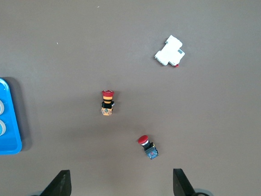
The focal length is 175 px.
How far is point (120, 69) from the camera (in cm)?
55.2
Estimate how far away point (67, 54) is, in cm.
54.6
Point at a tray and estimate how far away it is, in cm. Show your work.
Pixel: (13, 131)
Edges: (5, 81), (5, 154)
Size in the image = 154 − 81 = 73 px
Actual size ≈ 25.1 cm
Depth = focal length × actual size ÷ size in the image = 175 × 25.1 ÷ 73 = 60.2 cm
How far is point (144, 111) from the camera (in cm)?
58.0
